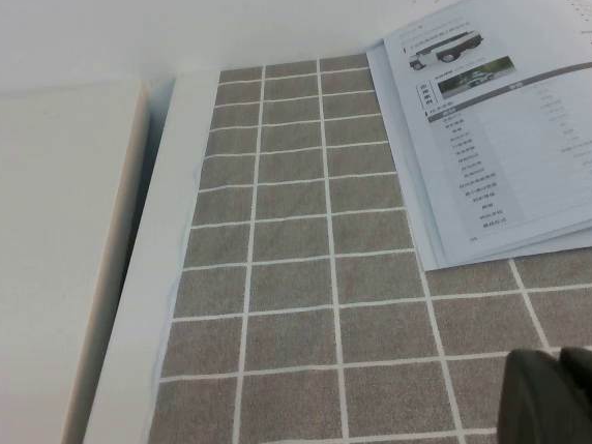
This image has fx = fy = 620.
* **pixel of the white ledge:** x=154, y=292
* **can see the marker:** False.
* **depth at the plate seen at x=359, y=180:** Not in frame.
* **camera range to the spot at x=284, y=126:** 50 centimeters.
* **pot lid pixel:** Not in frame.
